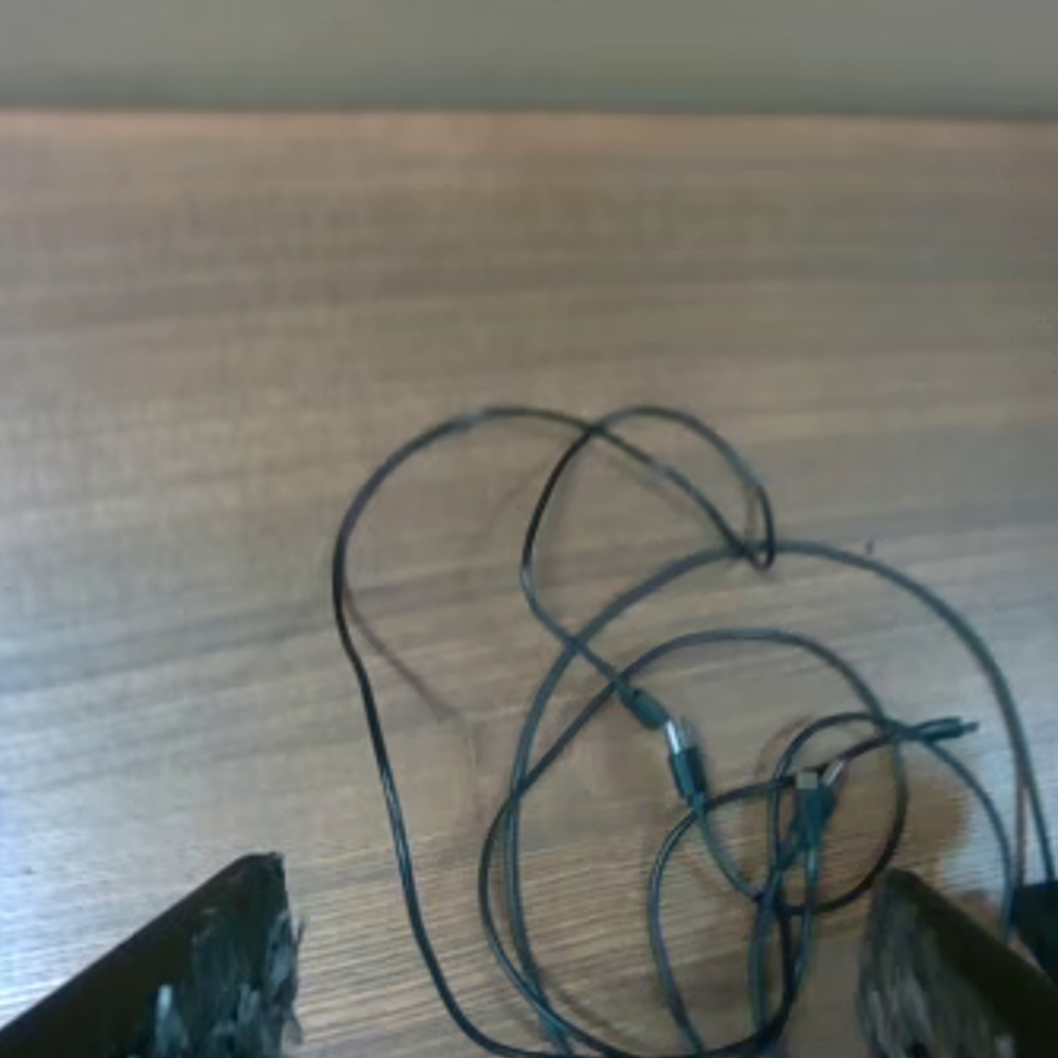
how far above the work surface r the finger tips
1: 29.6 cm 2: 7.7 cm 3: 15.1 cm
1
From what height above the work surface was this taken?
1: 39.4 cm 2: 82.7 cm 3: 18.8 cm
1
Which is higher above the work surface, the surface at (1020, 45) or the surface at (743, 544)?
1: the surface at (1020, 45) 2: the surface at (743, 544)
1
